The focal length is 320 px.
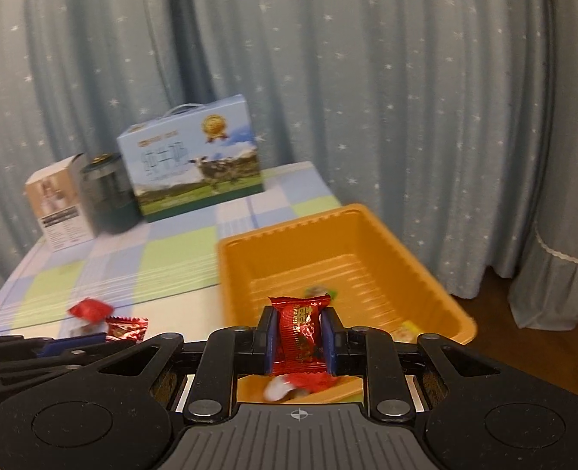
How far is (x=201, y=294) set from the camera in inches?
17.67

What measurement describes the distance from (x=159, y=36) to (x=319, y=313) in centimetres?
75.7

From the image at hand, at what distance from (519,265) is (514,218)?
10.62 inches

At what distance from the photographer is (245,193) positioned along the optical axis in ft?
2.25

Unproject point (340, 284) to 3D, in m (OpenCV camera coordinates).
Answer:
(0.068, 0.066, 0.421)

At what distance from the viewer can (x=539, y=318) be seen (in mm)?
1002

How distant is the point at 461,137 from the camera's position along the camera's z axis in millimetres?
936

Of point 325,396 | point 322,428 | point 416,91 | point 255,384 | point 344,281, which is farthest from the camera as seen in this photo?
point 416,91

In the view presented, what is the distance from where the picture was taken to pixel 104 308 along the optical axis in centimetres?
42.6

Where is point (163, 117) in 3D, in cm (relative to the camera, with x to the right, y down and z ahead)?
(-26.7, -24.8, 62.0)

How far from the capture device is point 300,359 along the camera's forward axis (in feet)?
0.41

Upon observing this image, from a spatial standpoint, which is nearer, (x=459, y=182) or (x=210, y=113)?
(x=210, y=113)

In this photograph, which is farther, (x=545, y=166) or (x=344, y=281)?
(x=545, y=166)

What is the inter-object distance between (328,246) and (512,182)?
105.5cm

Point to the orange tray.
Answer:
(437, 284)

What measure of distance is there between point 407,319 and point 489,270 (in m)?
1.34

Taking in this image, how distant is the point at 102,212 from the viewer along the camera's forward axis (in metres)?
0.63

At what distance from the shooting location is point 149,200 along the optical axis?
0.65m
